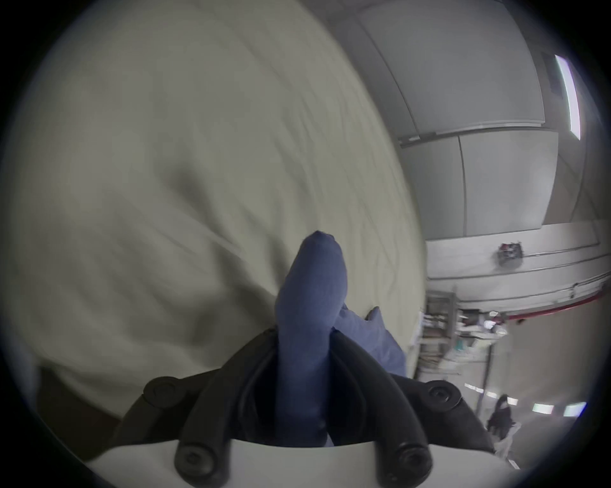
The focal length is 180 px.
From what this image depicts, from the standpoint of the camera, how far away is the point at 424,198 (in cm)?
137.7

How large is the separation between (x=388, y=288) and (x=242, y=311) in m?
0.342

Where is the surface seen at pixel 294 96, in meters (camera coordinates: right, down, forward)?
(-0.013, -0.179, 0.169)

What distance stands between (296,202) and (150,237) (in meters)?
0.126

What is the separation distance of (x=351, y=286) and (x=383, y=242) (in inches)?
6.37

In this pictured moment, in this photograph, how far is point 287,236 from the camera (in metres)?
0.158

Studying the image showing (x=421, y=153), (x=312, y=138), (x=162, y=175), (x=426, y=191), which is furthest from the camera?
(x=426, y=191)

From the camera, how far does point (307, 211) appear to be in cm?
18.0

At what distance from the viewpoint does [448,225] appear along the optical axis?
4.868 feet

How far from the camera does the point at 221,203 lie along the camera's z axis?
112 millimetres

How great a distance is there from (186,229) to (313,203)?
128 mm

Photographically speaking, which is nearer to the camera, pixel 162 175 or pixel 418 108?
pixel 162 175

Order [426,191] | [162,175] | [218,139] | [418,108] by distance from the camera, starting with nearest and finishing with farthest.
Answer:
1. [162,175]
2. [218,139]
3. [418,108]
4. [426,191]

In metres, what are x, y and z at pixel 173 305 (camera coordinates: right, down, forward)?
(-0.079, 0.036, 0.085)

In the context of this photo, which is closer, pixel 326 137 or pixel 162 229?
pixel 162 229

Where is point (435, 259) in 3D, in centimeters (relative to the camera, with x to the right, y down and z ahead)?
(188.5, 21.6, 219.6)

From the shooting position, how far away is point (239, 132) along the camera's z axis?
0.120 m

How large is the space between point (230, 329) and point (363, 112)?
513 mm

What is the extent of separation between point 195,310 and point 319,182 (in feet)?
0.573

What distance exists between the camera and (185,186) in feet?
0.305

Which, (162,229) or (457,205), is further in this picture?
(457,205)

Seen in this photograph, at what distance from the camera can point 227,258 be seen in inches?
4.56

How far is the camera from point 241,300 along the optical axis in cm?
12.2
